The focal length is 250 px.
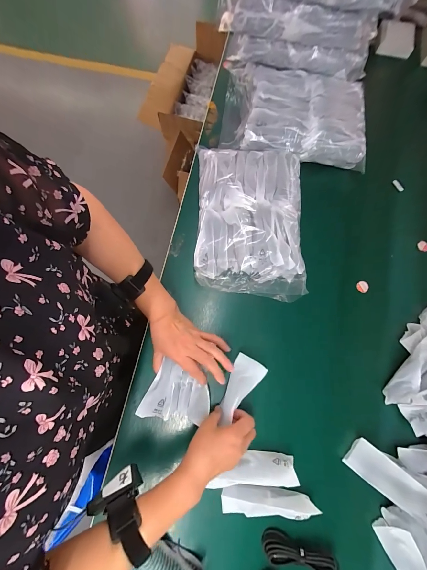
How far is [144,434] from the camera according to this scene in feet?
1.514

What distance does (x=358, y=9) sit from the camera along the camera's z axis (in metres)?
0.461

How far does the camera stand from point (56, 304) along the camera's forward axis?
0.714 ft

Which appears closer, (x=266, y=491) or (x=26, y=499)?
(x=26, y=499)

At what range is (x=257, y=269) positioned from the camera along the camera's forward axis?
47.8 cm

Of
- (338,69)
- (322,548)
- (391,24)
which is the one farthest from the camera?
(391,24)

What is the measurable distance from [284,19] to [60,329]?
67.9 centimetres

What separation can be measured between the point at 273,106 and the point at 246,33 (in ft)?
0.574

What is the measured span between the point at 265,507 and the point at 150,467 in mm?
213

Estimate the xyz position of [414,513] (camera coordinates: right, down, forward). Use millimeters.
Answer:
(318, 361, 401)

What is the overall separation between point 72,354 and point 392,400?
0.527m

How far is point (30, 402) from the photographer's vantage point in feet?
0.596

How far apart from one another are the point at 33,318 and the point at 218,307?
0.352m

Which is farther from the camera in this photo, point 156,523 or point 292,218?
point 292,218

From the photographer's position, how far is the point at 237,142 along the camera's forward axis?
21.82 inches

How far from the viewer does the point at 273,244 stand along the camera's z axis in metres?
0.470

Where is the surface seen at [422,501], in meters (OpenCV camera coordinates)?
(0.325, 0.335, 0.392)

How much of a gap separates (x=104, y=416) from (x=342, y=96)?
774mm

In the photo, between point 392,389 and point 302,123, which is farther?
point 302,123

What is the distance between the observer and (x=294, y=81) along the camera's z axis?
56.4 centimetres

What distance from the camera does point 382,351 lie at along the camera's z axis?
494 mm

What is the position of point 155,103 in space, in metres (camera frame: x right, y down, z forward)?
(-0.279, -0.870, 1.215)

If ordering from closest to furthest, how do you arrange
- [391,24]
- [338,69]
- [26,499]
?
[26,499] < [338,69] < [391,24]
